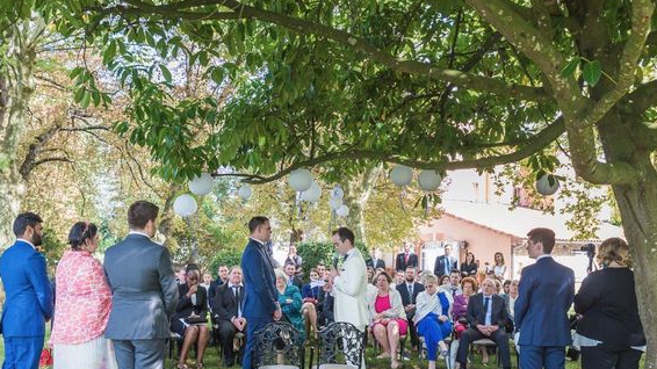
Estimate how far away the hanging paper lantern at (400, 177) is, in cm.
723.0
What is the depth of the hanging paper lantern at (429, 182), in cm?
732.8
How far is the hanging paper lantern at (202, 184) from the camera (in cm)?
707.4
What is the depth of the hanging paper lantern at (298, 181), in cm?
754.3
